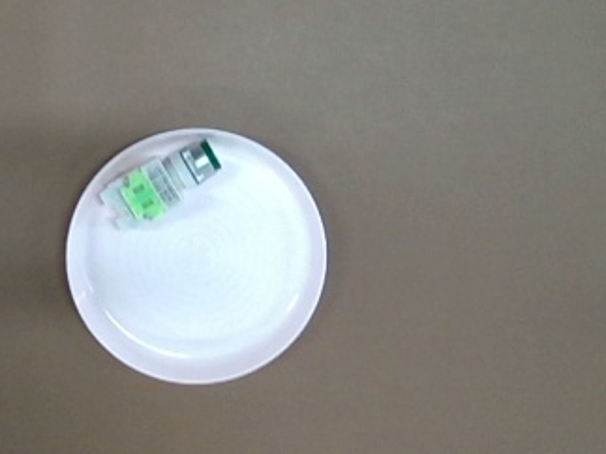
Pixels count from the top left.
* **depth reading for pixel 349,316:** 55 cm.
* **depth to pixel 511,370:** 58 cm.
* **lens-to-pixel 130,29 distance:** 49 cm.
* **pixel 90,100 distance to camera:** 50 cm.
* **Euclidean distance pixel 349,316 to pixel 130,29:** 26 cm.
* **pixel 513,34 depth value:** 54 cm.
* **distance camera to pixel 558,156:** 56 cm.
